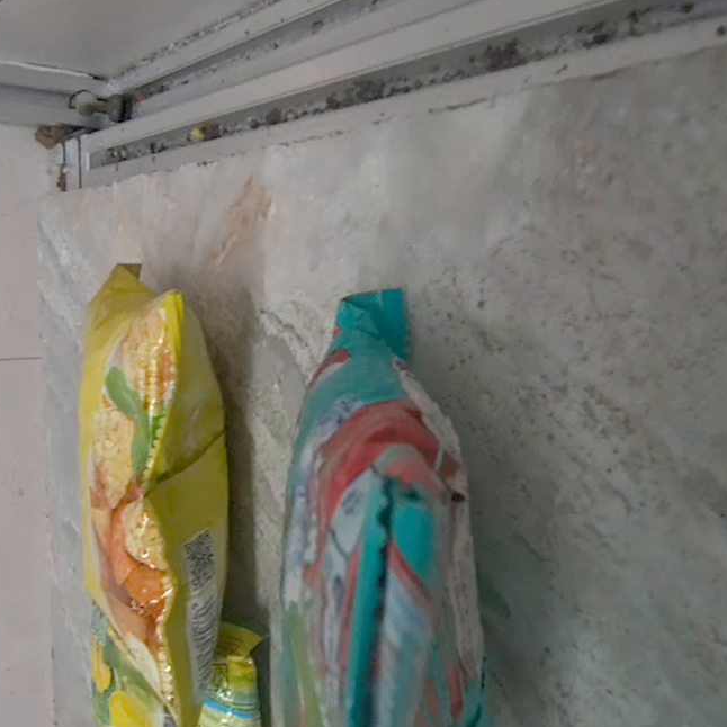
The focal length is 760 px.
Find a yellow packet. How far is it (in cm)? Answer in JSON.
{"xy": [153, 410], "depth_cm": 21.7}
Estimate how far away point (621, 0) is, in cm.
17.2
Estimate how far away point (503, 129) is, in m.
0.175
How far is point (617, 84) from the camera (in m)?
0.151
